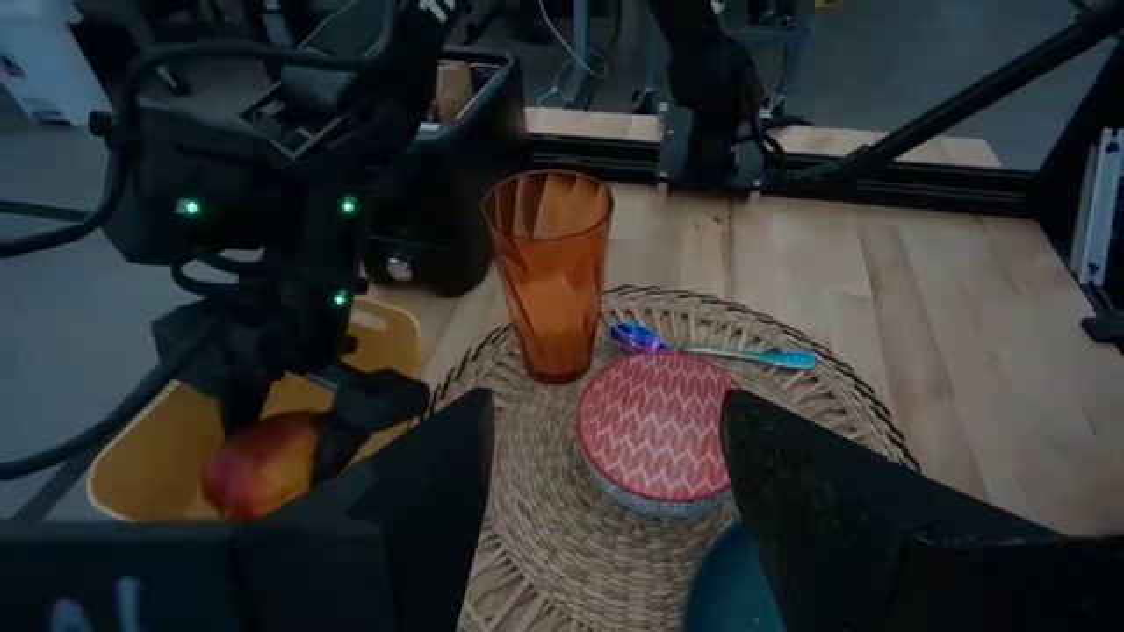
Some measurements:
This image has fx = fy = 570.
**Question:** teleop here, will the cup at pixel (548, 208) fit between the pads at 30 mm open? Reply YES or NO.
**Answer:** NO

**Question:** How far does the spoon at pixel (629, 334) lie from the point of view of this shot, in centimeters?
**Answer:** 49.3 cm

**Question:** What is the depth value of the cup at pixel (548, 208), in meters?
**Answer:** 0.435 m

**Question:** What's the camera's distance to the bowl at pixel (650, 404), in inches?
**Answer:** 15.6 in

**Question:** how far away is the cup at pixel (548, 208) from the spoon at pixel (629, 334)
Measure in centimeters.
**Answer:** 13.3 cm

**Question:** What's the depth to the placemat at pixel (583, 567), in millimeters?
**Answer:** 372 mm

